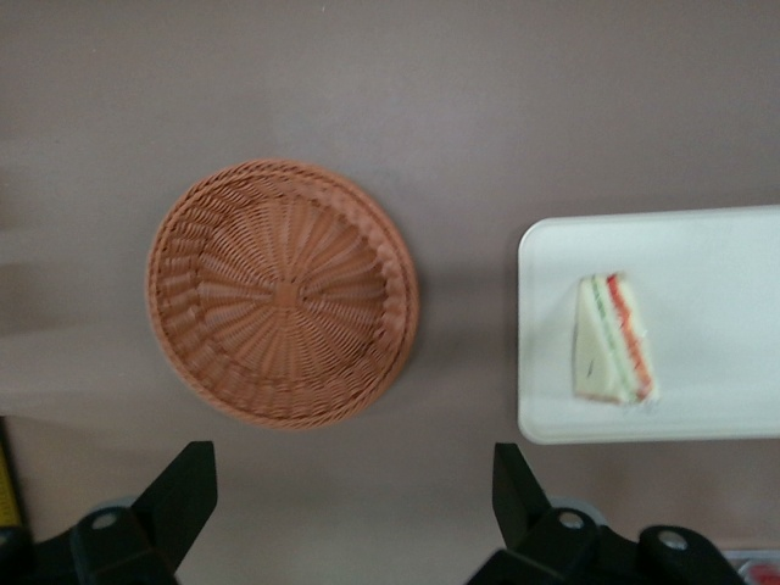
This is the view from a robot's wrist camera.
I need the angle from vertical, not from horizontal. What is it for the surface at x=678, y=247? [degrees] 90°
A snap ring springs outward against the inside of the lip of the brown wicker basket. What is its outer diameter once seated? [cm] 27 cm
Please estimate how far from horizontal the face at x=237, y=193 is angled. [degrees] 57°
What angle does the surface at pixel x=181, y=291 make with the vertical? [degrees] 35°
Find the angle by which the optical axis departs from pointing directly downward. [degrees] 12°
